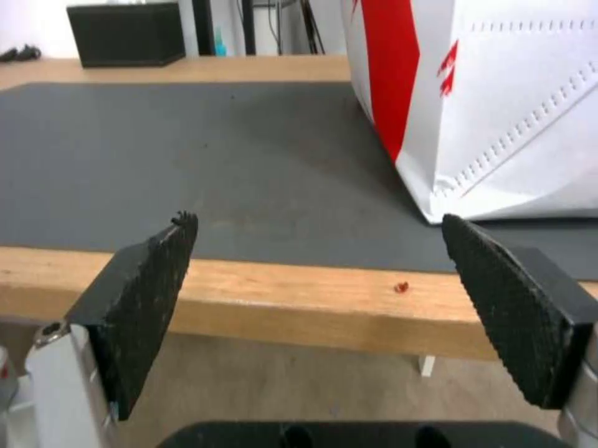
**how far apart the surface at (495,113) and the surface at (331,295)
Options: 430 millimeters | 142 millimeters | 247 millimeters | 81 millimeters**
142 millimeters

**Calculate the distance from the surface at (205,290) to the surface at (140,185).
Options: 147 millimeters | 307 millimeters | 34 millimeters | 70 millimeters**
147 millimeters

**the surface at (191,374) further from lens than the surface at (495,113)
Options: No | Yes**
Yes

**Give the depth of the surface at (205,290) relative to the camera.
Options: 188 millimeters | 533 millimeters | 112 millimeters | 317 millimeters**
188 millimeters

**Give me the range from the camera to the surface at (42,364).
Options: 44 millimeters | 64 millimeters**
64 millimeters

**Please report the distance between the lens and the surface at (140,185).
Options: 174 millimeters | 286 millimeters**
286 millimeters

